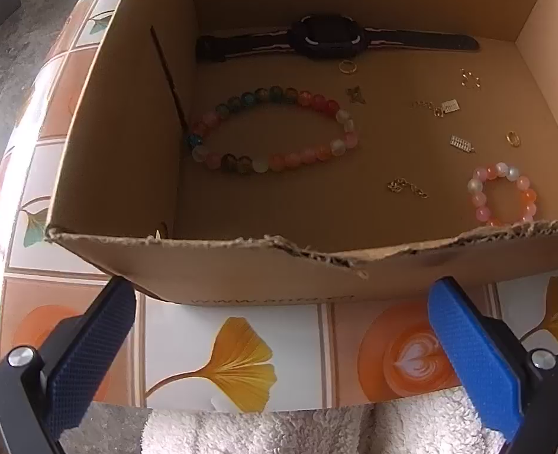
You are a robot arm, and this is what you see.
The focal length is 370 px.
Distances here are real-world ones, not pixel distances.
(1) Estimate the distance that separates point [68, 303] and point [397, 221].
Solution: 19.1 centimeters.
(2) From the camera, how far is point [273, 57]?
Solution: 24.0 centimeters.
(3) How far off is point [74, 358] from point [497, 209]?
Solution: 22.7 centimeters.
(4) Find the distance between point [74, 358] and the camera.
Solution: 7.1 centimeters.
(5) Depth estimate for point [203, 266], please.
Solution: 9.5 centimeters.
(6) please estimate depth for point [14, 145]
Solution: 22.1 centimeters.
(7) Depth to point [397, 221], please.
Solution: 19.7 centimeters.
